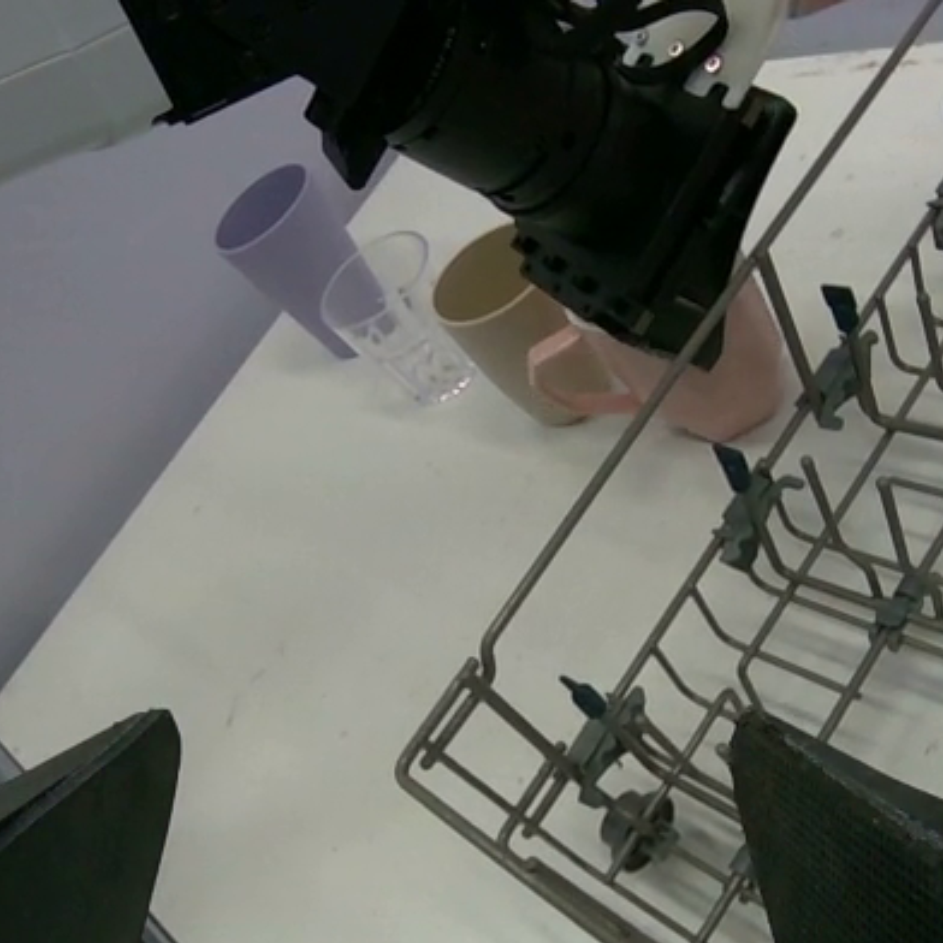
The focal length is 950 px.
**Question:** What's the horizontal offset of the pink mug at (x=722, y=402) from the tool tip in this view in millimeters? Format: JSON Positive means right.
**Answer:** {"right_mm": 130}

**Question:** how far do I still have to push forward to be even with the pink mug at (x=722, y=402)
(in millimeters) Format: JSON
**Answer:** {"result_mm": 284}

